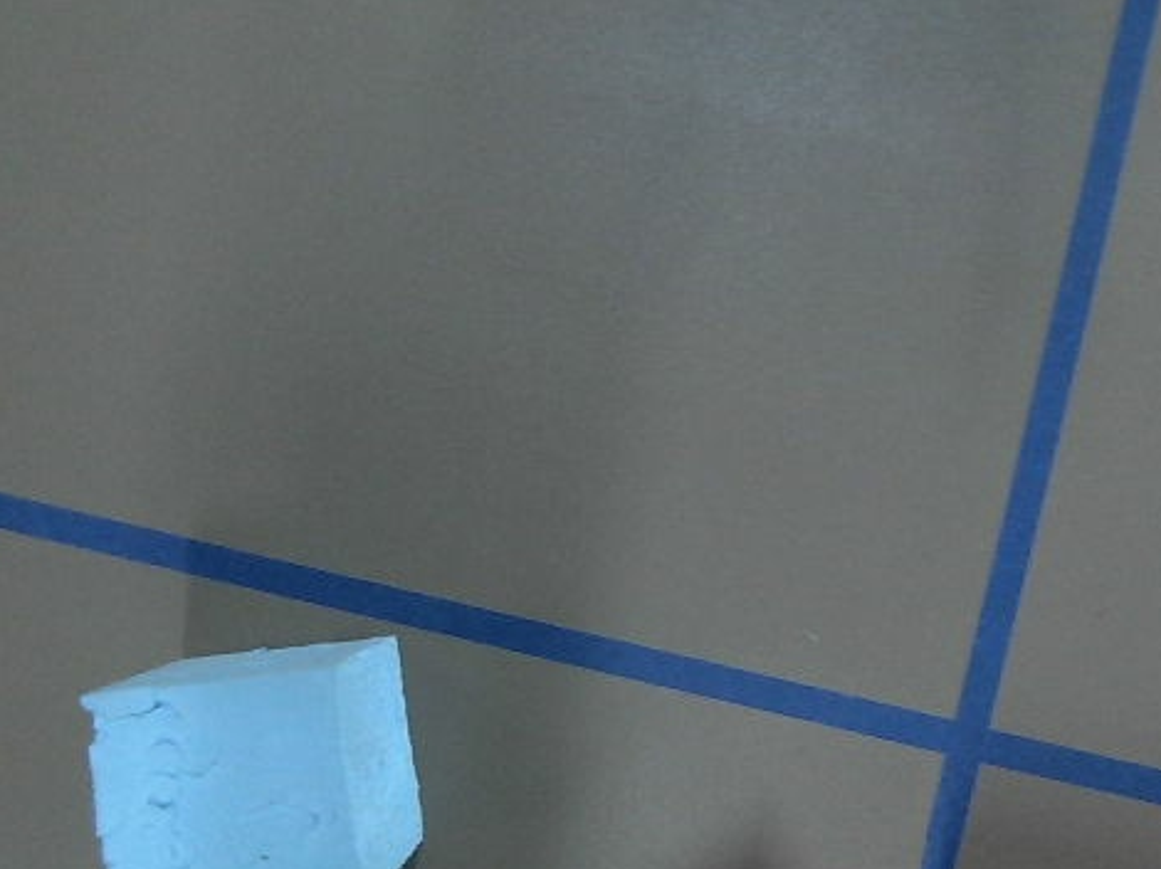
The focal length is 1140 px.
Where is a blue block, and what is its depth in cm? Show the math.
Position in the image: (255, 781)
Edge pixels: (97, 806), (413, 770)
Size in pixels = √((413 - 97)² + (806 - 770)²) = 318 px
True size ≈ 8.0 cm
Distance = focal length × true size / size in pixels = 1140 × 8.0 / 318 = 28.7 cm
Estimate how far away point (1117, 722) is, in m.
0.324
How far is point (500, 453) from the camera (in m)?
0.322
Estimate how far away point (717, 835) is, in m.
0.326
